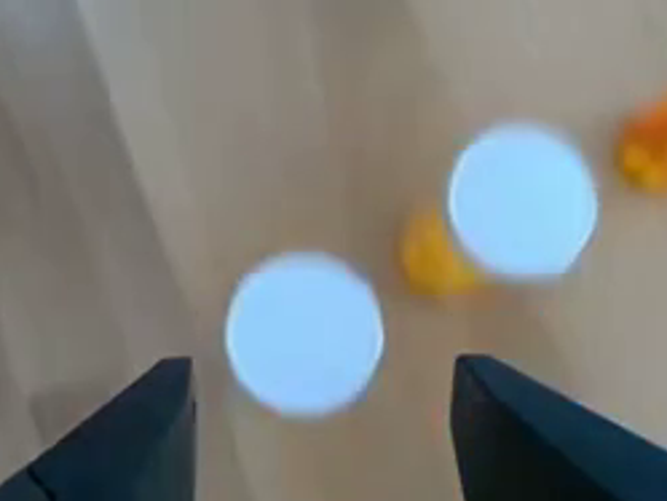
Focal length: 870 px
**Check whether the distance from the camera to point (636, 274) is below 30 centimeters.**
Yes.

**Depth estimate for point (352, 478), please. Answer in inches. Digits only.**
8.0

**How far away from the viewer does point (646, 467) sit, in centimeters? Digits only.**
7.7

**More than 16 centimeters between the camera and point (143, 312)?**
Yes.

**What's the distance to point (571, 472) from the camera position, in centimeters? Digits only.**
7.7

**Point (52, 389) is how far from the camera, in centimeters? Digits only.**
34.0

